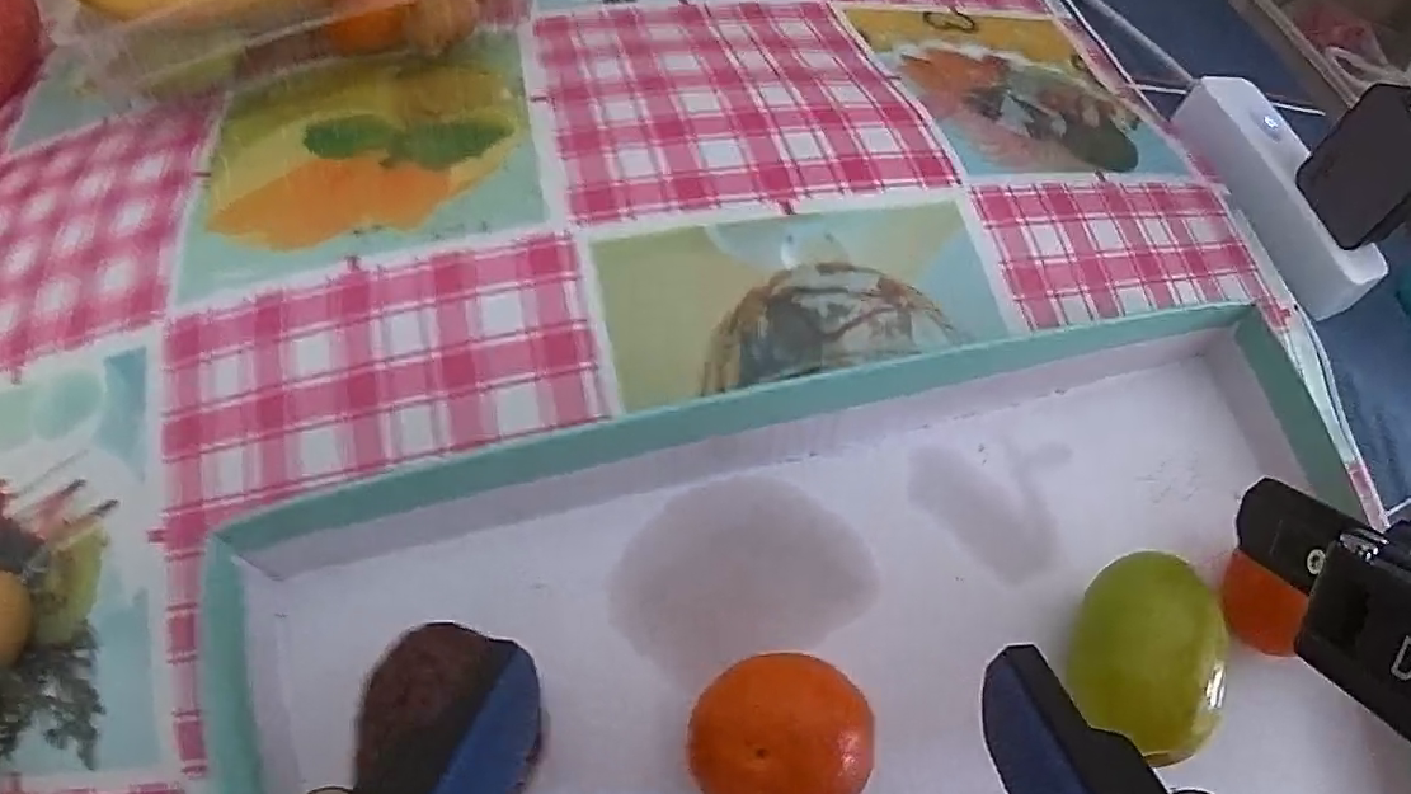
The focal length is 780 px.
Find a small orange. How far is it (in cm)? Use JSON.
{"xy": [777, 733], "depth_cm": 13.4}
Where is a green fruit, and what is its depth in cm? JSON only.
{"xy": [1144, 675], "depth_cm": 14.5}
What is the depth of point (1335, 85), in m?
0.378
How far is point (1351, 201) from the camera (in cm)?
23.1
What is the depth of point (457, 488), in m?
0.155
